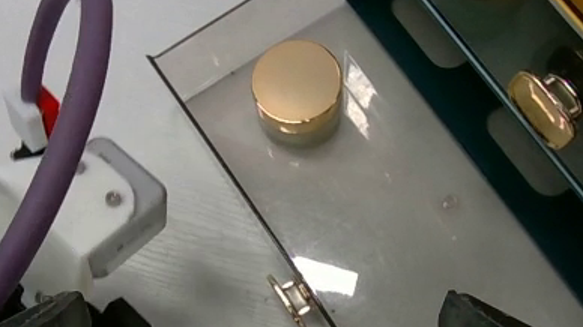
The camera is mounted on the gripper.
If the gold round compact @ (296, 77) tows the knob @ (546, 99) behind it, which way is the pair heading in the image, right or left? left
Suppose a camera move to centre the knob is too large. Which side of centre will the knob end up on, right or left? left
